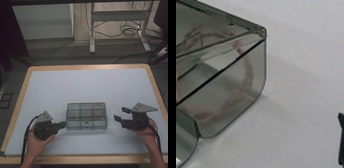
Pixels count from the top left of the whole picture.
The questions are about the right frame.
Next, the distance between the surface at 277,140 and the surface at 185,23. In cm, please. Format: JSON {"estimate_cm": 11.2}
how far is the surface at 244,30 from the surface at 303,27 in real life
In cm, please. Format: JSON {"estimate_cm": 9.5}
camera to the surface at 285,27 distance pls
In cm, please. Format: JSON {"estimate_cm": 27.1}
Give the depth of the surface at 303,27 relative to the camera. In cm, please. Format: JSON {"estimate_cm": 26.9}
